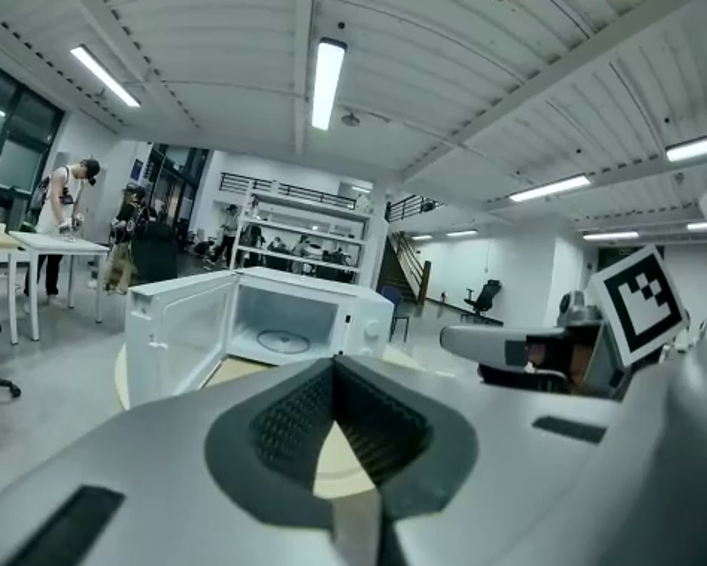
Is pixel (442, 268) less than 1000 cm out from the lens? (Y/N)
Y
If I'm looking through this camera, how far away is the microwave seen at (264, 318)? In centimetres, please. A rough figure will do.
Its depth is about 80 cm.
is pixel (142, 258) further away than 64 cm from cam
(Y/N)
Y
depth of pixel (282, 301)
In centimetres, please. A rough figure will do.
It's roughly 82 cm from the lens.
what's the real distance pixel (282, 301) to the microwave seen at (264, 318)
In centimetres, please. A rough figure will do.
It's about 9 cm.
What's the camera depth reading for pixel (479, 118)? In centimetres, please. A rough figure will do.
Roughly 191 cm.
